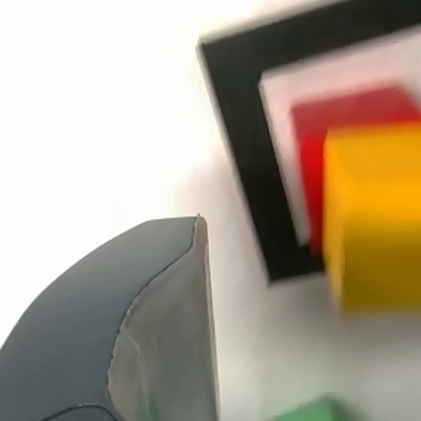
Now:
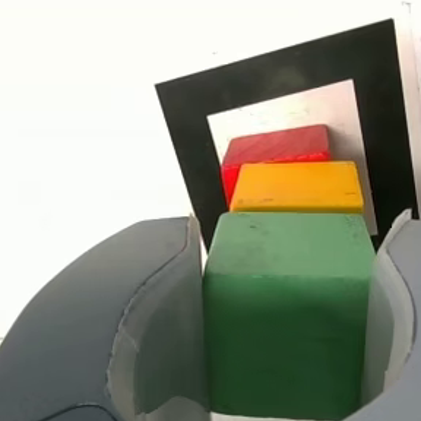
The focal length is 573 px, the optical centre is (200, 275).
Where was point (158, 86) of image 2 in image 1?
[205, 47]
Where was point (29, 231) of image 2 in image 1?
[43, 224]
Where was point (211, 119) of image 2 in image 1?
[264, 76]
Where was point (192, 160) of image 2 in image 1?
[242, 127]
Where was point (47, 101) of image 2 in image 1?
[62, 66]
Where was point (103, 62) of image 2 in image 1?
[132, 14]
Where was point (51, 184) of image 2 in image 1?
[69, 167]
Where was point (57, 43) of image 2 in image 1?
out of view
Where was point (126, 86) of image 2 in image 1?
[161, 44]
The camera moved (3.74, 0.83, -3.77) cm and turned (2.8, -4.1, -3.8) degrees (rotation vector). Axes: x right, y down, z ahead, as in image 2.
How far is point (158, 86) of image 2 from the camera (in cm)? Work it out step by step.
Same point in image 1: (205, 47)
Lens distortion: small
With the camera's turn undone = (205, 47) rotated by (-2.8, 4.1, 3.8) degrees = (260, 80)
Parallax in x = 260 − 158 = 102 px
Pixels from centre = 260 − 200 = 60 px
Depth = (focal length × move right − pixels from centre × move ahead) / parallax = (573 × 3.74 − 60 × (-3.77)) / 102 = (2143.02 − (-226.2)) / 102 = 2369.22 / 102 = 23.2 cm
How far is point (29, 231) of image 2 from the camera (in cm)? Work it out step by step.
Same point in image 1: (43, 224)
Lens distortion: small
With the camera's turn undone = (43, 224) rotated by (-2.8, 4.1, 3.8) degrees = (89, 244)
Parallax in x = 89 − 29 = 60 px
Pixels from centre = 89 − 200 = -111 px
Depth = (focal length × move right − pixels from centre × move ahead) / parallax = (573 × 3.74 − (-111) × (-3.77)) / 60 = (2143.02 − 418.47) / 60 = 1724.55 / 60 = 28.7 cm
